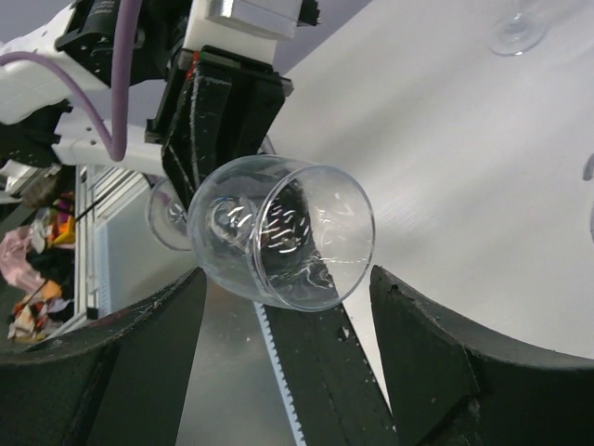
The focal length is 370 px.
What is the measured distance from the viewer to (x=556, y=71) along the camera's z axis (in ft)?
1.463

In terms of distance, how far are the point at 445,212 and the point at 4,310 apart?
9.910ft

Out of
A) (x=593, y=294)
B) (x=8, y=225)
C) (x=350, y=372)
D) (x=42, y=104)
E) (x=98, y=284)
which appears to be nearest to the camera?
(x=593, y=294)

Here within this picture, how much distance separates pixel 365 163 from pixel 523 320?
11.48 inches

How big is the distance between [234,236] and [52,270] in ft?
8.129

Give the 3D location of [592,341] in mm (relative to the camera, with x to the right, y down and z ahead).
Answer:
(281, 109, 341)

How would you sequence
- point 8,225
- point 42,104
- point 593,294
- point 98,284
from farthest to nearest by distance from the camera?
point 8,225 > point 98,284 > point 42,104 > point 593,294

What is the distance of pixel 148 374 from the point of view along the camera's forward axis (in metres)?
0.087

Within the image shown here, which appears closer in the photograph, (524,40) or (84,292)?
(524,40)

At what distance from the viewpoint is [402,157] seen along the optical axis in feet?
1.703

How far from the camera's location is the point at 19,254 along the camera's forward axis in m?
2.247

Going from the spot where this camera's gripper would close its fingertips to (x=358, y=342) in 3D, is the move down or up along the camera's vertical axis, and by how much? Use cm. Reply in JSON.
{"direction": "down", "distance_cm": 12.7}

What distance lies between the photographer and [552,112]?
431mm

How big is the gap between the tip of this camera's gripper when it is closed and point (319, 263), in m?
0.021

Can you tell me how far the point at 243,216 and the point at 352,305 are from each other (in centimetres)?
34.6

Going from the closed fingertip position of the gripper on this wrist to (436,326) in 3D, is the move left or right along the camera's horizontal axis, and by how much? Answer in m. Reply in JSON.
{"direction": "right", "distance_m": 0.037}

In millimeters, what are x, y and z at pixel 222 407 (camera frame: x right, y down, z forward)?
(-109, 266, 530)

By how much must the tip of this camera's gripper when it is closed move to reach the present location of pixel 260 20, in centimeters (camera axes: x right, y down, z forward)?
(-1.5, -12.5, 3.6)

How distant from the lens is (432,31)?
569 millimetres

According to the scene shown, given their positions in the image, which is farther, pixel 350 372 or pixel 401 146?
pixel 401 146

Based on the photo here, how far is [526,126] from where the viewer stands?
44.1 cm

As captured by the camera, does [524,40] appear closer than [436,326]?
No

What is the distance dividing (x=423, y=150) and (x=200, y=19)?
379mm

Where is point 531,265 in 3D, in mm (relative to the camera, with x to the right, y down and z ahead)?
(253, 42, 389)

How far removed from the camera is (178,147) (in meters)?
0.267

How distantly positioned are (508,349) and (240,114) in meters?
0.219

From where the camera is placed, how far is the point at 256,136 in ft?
0.836
